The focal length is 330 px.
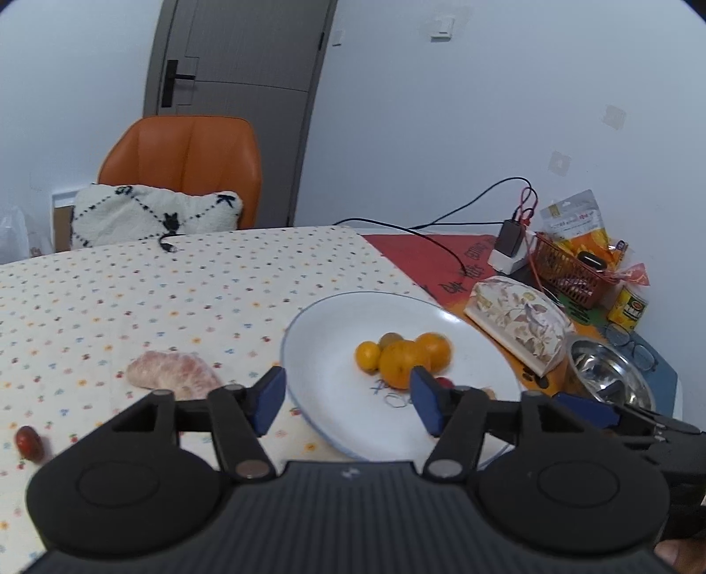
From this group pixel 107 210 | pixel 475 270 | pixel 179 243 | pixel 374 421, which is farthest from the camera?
pixel 107 210

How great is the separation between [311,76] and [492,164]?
1203mm

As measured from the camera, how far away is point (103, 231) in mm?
618

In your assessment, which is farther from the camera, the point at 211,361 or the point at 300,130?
the point at 300,130

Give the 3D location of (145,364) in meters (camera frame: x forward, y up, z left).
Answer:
(0.223, -0.056, 0.164)

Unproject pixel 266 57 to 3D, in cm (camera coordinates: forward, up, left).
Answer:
(129.7, 119.8, 41.8)

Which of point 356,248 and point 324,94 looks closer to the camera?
point 356,248

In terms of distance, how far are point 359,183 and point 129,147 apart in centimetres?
93.6

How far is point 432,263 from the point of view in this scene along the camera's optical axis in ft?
1.809

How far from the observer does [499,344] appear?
1.261 ft

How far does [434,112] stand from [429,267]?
72.7 centimetres

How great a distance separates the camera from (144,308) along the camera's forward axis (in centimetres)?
29.9

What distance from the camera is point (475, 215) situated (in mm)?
917

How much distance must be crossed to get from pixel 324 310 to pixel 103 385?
0.214 meters

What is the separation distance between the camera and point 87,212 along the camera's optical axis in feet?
1.969

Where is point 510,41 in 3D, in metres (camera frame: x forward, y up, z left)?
(0.650, 0.736, -0.468)

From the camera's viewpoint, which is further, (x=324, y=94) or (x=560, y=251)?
(x=324, y=94)

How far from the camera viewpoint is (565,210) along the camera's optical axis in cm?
61.8

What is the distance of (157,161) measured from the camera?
74.1 centimetres

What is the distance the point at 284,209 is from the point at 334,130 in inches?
23.61

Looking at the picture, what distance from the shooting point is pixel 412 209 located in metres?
1.130

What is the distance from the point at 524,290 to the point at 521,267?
0.342 meters

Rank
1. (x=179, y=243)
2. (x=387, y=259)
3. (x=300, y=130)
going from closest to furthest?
1. (x=179, y=243)
2. (x=387, y=259)
3. (x=300, y=130)
